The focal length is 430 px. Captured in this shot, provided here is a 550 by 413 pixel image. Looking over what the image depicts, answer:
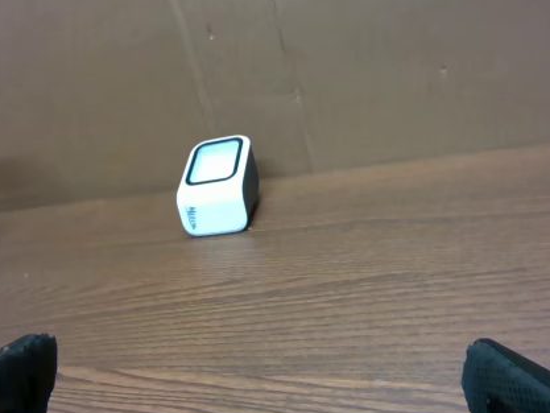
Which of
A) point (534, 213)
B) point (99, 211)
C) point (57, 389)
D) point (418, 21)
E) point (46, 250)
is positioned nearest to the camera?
point (57, 389)

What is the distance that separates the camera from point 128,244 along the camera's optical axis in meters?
0.58

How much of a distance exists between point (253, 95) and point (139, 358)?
391mm

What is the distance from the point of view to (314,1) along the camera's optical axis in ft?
1.76

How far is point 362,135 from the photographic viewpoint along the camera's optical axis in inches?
23.72

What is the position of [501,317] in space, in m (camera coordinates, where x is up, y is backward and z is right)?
(-0.083, -0.324, 0.169)

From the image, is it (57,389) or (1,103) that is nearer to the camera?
(57,389)

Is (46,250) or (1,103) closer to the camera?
(46,250)

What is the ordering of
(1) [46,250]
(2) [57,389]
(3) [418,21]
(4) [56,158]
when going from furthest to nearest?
(4) [56,158]
(1) [46,250]
(3) [418,21]
(2) [57,389]

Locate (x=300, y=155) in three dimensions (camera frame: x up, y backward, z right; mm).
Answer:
(77, -642, 37)

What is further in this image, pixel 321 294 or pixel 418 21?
pixel 418 21

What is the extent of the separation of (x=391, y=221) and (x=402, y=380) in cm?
21.4

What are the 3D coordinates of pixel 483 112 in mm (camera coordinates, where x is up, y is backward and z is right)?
(119, -547, 264)

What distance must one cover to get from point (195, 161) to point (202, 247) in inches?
4.74

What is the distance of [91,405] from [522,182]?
48.6cm

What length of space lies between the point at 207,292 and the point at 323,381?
6.78 inches

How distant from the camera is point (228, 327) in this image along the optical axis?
386 mm

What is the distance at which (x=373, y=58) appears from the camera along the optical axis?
0.55 metres

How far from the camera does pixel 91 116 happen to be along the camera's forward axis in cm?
71.0

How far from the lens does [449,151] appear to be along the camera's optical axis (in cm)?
58.3

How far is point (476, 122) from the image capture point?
0.56 metres

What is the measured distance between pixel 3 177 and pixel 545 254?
2.998 ft

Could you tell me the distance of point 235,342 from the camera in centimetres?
36.7
